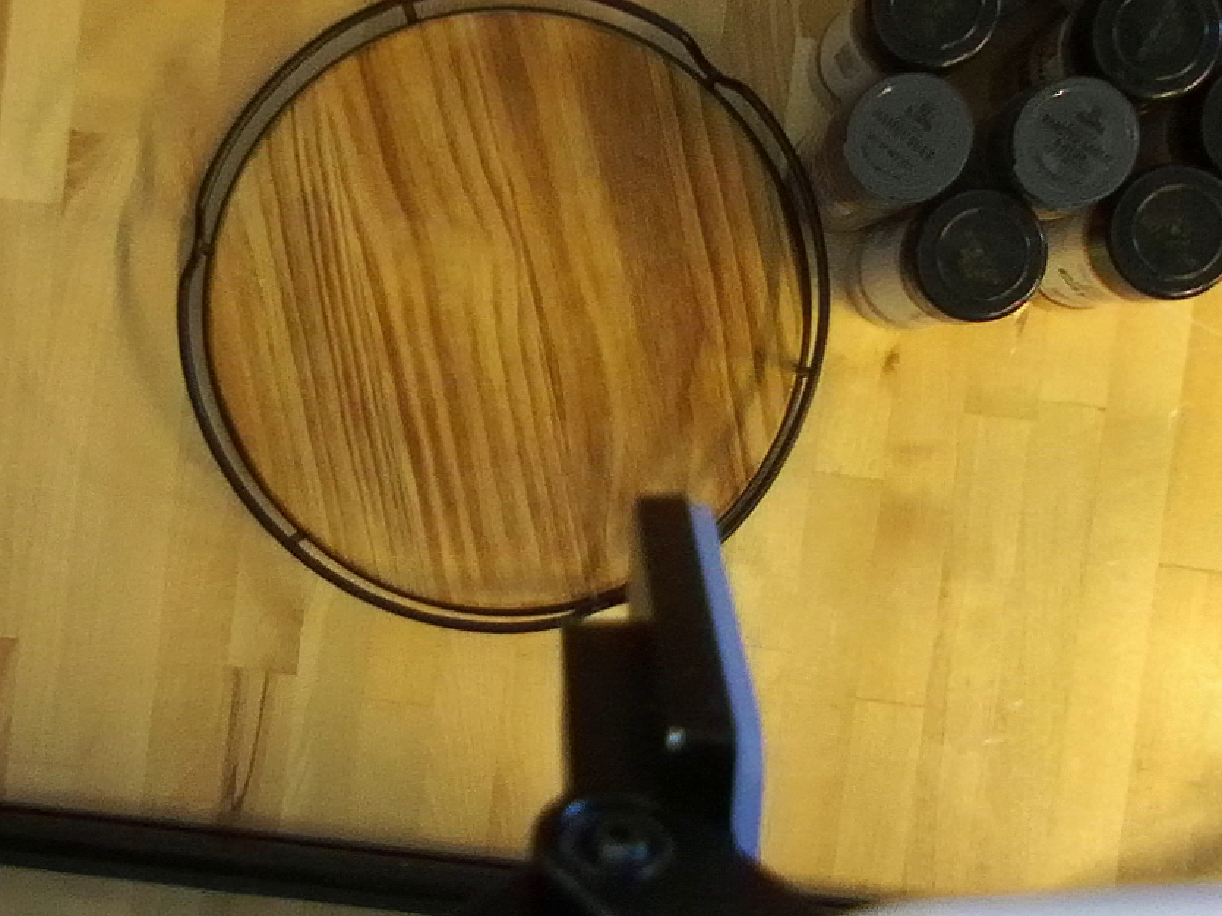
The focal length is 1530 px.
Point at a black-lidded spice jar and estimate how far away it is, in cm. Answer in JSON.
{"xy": [954, 256], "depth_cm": 50.0}
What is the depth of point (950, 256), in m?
0.500
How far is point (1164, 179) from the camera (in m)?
0.498
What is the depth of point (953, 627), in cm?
61.5
